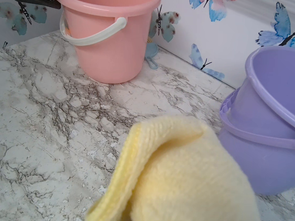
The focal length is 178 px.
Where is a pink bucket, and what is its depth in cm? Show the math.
Pixel: (113, 53)
Edge pixels: (63, 12), (148, 36)
Size in pixels = √((148 - 63)² + (36 - 12)²) = 88 px
Physical size ≈ 17.0 cm
Distance = focal length · physical size / size in pixels = 178 · 17.0 / 88 = 34.4 cm
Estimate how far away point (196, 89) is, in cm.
49.7
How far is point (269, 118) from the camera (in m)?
0.235
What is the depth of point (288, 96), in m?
0.338
